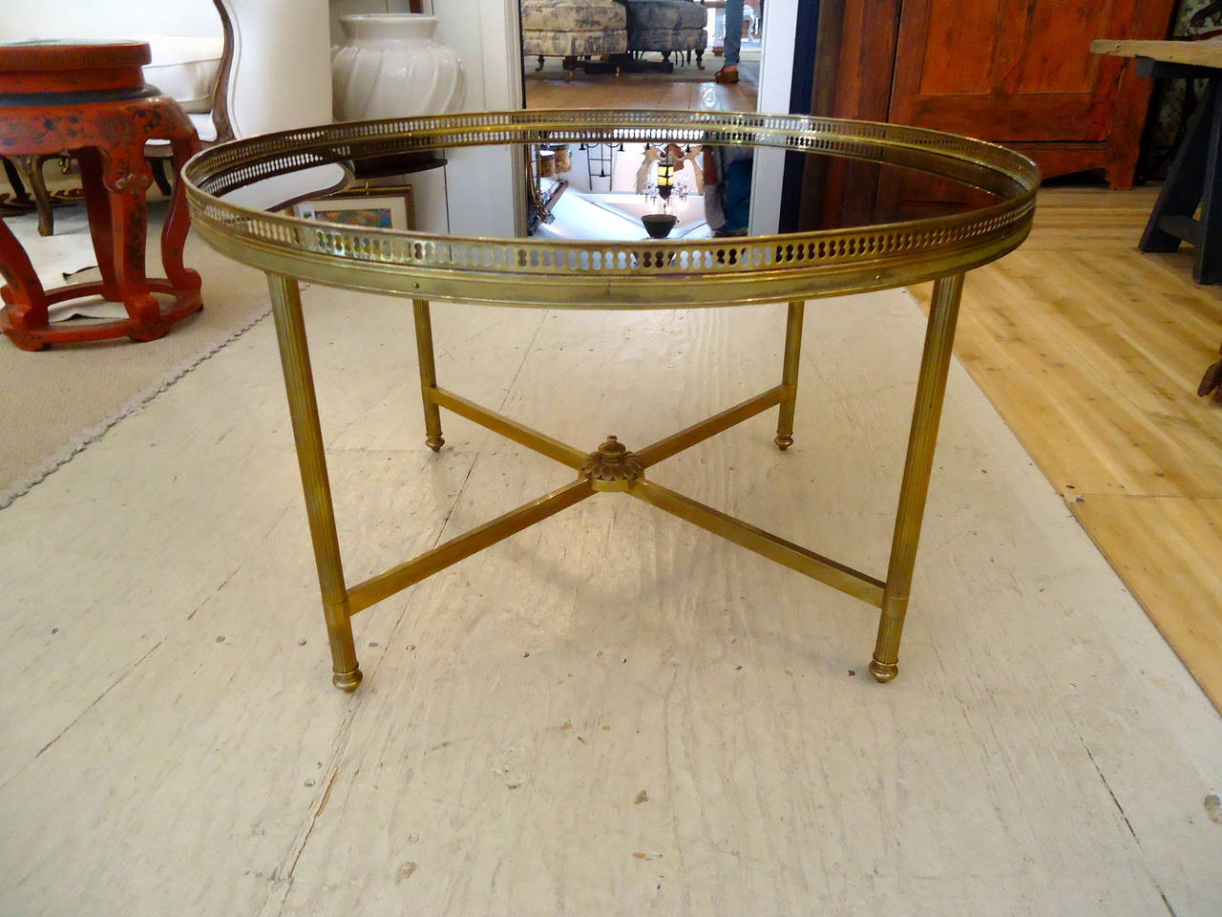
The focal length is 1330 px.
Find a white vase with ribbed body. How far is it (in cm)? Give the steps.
Location: (393, 69)
Opposite edges: (331, 62), (462, 74)
Span in pixels = sqrt((462 - 331)^2 + (74 - 62)^2) = 132 px
Real span: about 28.3 cm
Depth = focal length * real span / span in pixels = 1330 * 28.3 / 132 = 285.1 cm
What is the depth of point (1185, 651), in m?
1.443
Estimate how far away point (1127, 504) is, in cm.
175.9
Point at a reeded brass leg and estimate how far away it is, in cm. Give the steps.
Location: (315, 476)
Opposite edges: (275, 274), (348, 689)
Span in pixels = sqrt((348 - 275)^2 + (689 - 274)^2) = 421 px
Real span: about 41.3 cm
Depth = focal length * real span / span in pixels = 1330 * 41.3 / 421 = 130.5 cm
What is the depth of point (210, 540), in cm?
166.1
